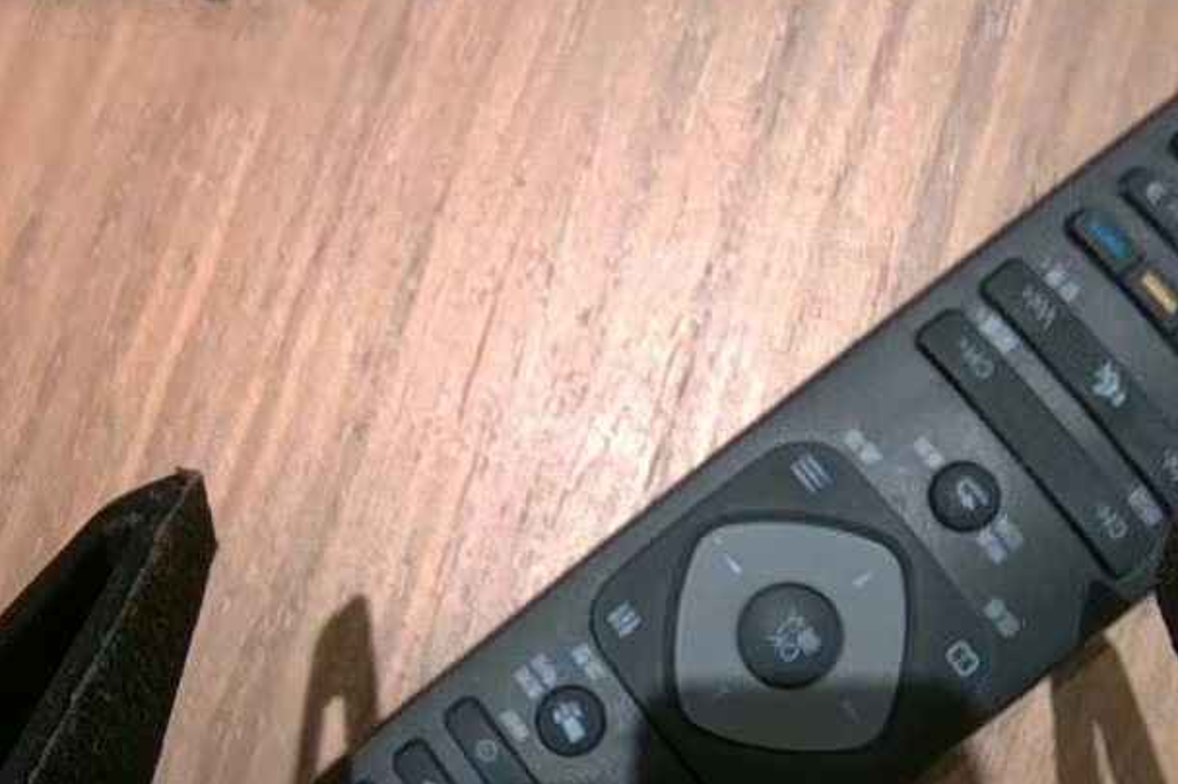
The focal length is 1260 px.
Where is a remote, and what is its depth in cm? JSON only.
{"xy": [821, 631], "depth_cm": 16.3}
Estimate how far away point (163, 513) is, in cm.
11.5
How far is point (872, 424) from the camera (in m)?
0.17
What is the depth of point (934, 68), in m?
0.19
